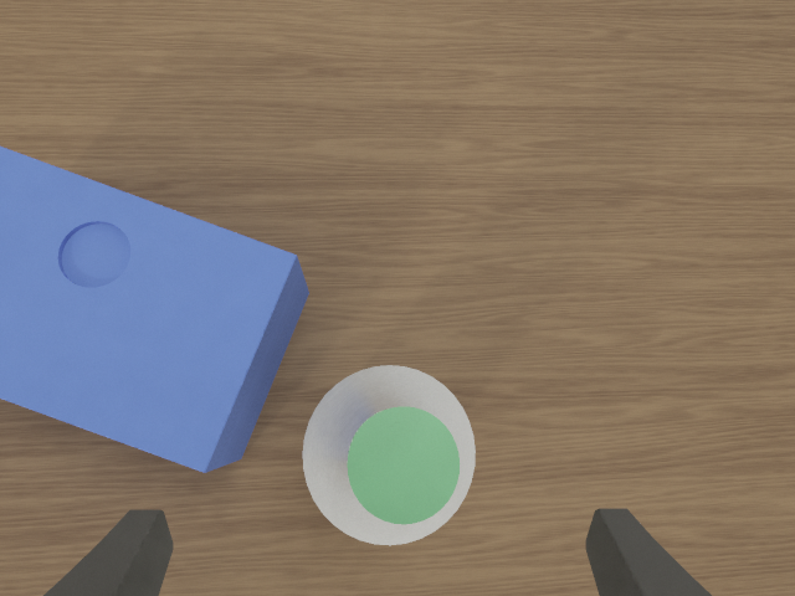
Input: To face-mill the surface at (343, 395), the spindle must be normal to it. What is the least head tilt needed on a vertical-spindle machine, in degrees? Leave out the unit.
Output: 62
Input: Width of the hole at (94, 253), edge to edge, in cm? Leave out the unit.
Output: 3.1
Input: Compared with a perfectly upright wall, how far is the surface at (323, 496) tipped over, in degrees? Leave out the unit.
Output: 28
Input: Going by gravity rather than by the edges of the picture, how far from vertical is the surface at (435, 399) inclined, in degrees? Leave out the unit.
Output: 28
